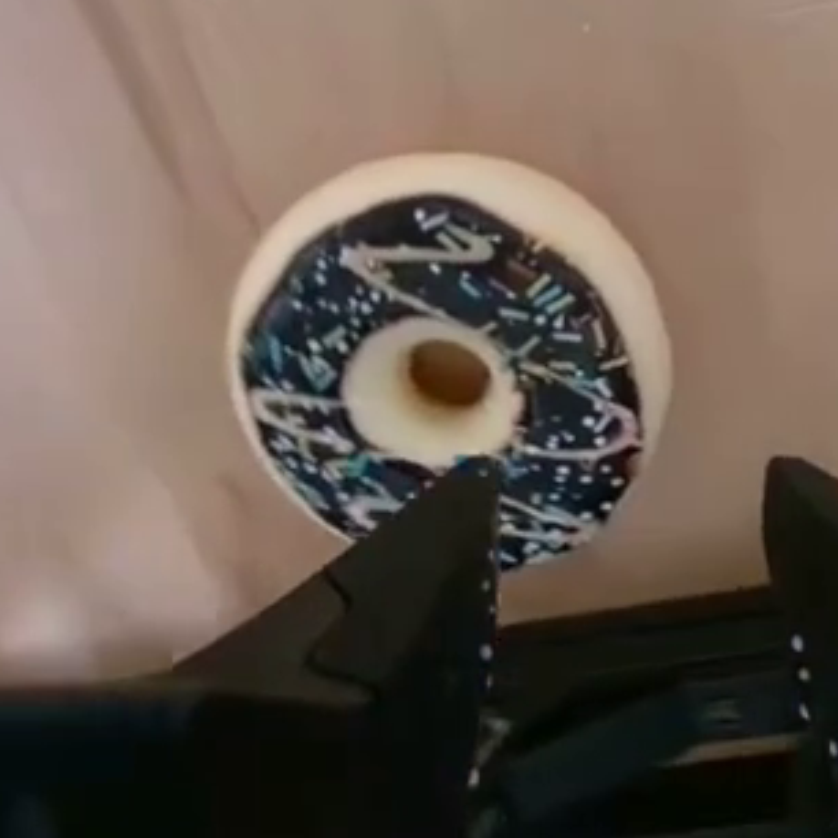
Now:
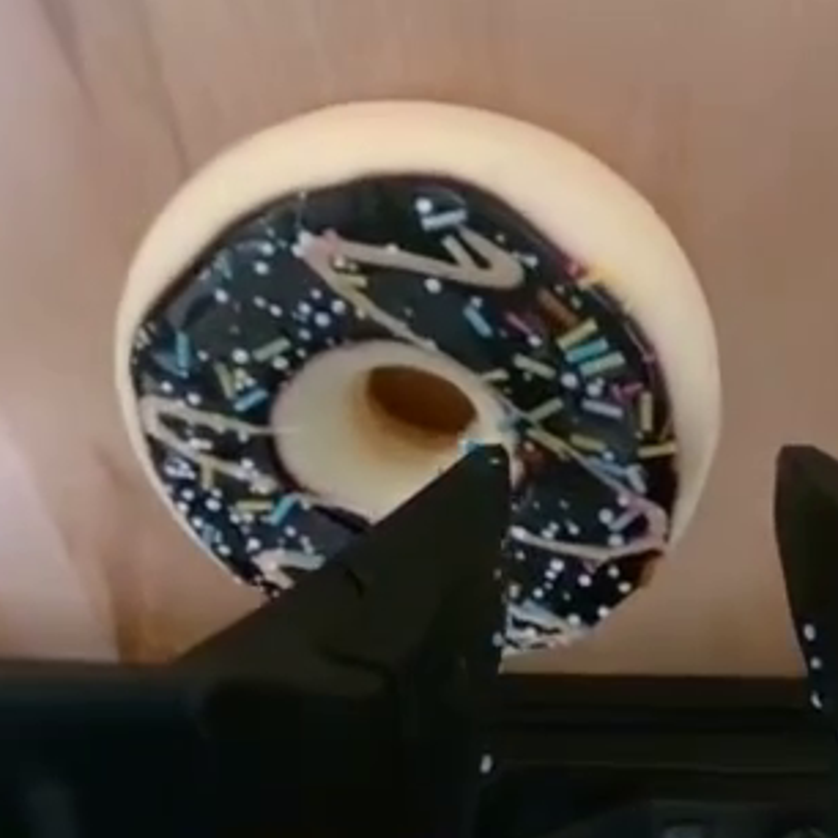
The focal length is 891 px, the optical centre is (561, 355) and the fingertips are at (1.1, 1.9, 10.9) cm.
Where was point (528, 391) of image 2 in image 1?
[514, 334]
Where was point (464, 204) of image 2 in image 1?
[445, 208]
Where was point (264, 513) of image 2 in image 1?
[347, 469]
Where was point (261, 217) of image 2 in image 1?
[315, 245]
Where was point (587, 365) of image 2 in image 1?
[550, 306]
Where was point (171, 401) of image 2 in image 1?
[272, 391]
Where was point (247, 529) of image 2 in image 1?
[337, 485]
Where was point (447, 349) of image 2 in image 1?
[454, 313]
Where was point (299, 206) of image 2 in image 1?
[339, 232]
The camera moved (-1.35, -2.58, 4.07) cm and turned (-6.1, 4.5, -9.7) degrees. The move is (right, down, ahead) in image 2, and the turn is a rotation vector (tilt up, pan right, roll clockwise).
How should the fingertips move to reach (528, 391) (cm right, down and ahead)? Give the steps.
Same point in image 1: (514, 334)
Lens distortion: small
Corrected for the turn = (514, 334) rotated by (6.1, -4.5, 9.7) degrees = (455, 225)
Shift in y = 225 - 391 = -166 px
Pixels from centre = 225 - 355 = -130 px
Depth = (focal length * move down - pixels from centre * move ahead) / shift = (891 * (-2.58) - (-130) * 4.07) / (-166) = (-2298.78 - (-529.1)) / (-166) = -1769.68 / (-166) = 10.7 cm
Right of the camera = (x - centre x) * depth / focal length = (528 - 561) * 10.7 / 891 = -0.4 cm
Down from the camera = (y - centre y) * depth / focal length = (391 - 355) * 10.7 / 891 = 0.4 cm
From the fingertips = (right, down, depth) - fingertips = (-0.4, 0.4, 10.7) - (1.1, 1.9, 10.9) = (-1.5, -1.5, -0.2) cm
Between the fingers? maybe
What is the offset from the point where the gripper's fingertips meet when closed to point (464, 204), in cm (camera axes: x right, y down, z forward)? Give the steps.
Same point in image 1: (445, 208)
Lens distortion: small
Corrected for the turn = (445, 208) rotated by (6.1, -4.5, 9.7) degrees = (405, 82)
Shift in y = 82 - 204 = -122 px
Pixels from centre = 82 - 355 = -273 px
Depth = (focal length * move down - pixels from centre * move ahead) / shift = (891 * (-2.58) - (-273) * 4.07) / (-122) = (-2298.78 - (-1111.11)) / (-122) = -1187.67 / (-122) = 9.7 cm
Right of the camera = (x - centre x) * depth / focal length = (464 - 561) * 9.7 / 891 = -1.1 cm
Down from the camera = (y - centre y) * depth / focal length = (204 - 355) * 9.7 / 891 = -1.6 cm
From the fingertips = (right, down, depth) - fingertips = (-1.1, -1.6, 9.7) - (1.1, 1.9, 10.9) = (-2.2, -3.5, -1.2) cm
Between the fingers? no
